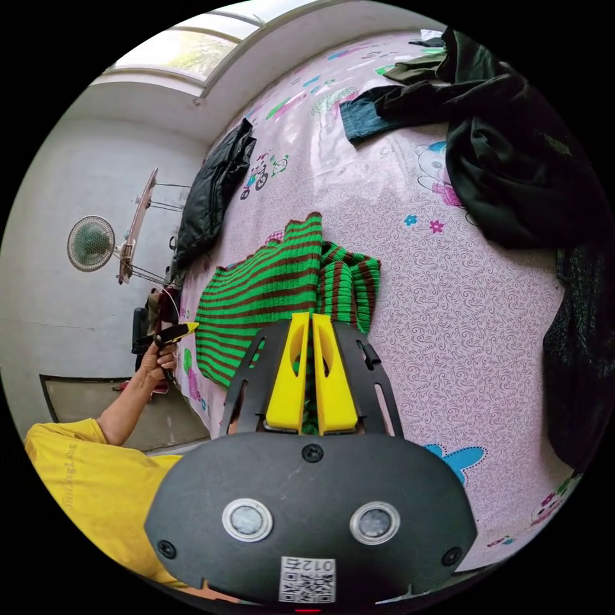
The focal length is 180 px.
Query: From the camera, how far is the spot at [398, 162]? Give it in meters. No need to be exact. Answer in JSON.
Result: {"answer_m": 0.16}
Query: From the camera, how far is the spot at [417, 303]? Give it in meters. No need to be exact. Answer in JSON.
Result: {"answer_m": 0.15}
Query: From the camera, how far is the spot at [352, 337]? Give it in meters. No need to be exact. Answer in JSON.
Result: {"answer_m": 0.10}
Query: From the camera, how far is the spot at [281, 361]? Give it in meters. No need to be exact. Answer in JSON.
Result: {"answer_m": 0.08}
Query: From the camera, how far is the spot at [234, 300]? Give it in meters. No need to be exact. Answer in JSON.
Result: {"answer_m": 0.29}
Query: From the camera, how far is the spot at [403, 275]? Give it in meters. No need to be exact. Answer in JSON.
Result: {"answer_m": 0.16}
